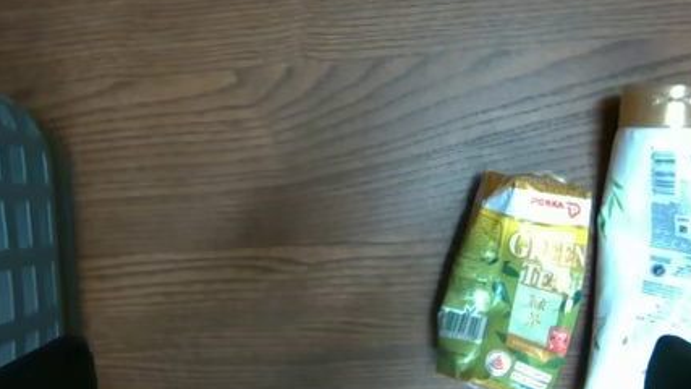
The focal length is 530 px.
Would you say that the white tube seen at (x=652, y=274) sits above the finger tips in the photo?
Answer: yes
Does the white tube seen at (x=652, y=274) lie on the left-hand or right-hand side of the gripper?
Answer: right
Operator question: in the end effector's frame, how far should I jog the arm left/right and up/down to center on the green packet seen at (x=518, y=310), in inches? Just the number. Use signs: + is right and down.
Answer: 3.7, 5.4
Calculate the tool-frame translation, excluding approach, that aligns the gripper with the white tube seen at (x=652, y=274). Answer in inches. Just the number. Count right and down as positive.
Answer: 6.8, 4.5
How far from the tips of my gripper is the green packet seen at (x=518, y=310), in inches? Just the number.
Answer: 9.5
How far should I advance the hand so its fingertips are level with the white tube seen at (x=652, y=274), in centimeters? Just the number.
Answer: 18.2
